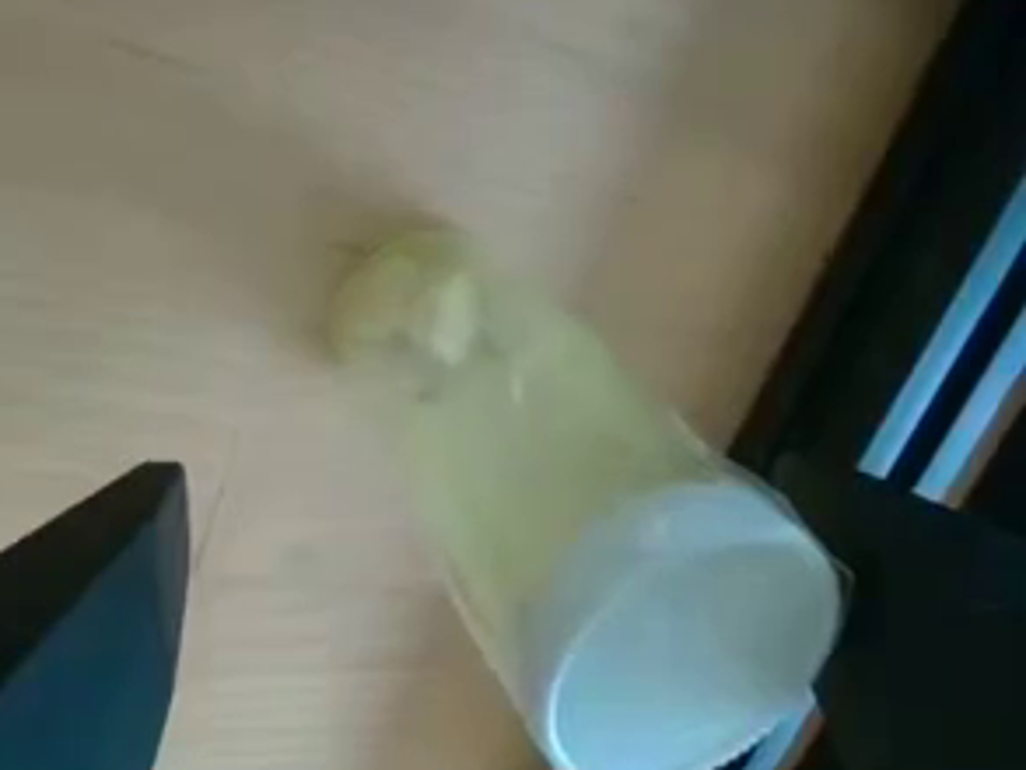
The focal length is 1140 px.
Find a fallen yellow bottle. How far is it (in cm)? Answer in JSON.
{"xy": [576, 526], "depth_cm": 8.8}
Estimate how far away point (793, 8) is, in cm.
13.7
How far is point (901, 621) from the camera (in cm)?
8.5
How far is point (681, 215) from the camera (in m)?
0.148
